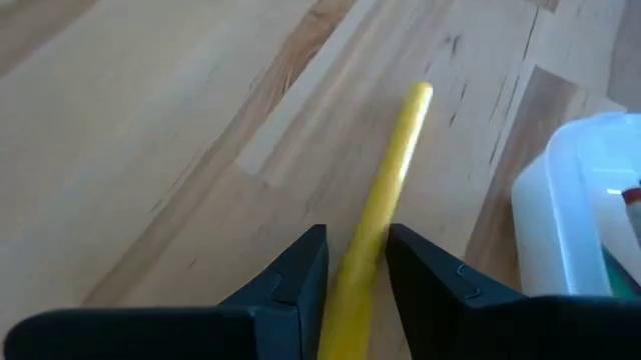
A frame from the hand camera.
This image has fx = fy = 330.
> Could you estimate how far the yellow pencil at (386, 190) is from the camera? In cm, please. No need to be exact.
11 cm
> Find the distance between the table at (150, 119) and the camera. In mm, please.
117 mm
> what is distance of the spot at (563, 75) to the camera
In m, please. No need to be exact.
0.15 m
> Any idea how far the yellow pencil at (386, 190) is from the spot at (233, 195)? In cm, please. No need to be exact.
5 cm
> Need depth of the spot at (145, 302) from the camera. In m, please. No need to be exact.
0.10 m
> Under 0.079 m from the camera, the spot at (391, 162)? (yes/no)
No
